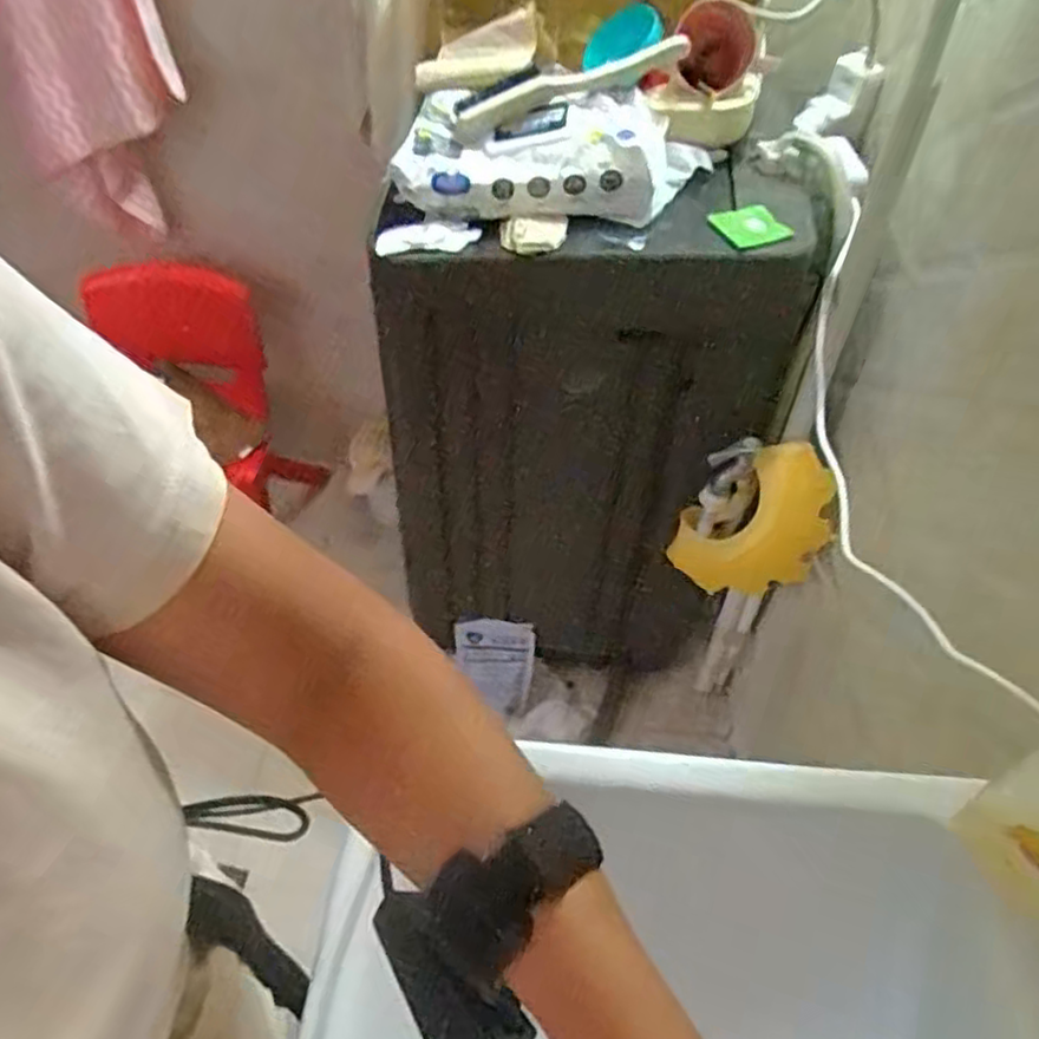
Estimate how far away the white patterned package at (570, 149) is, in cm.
86.4
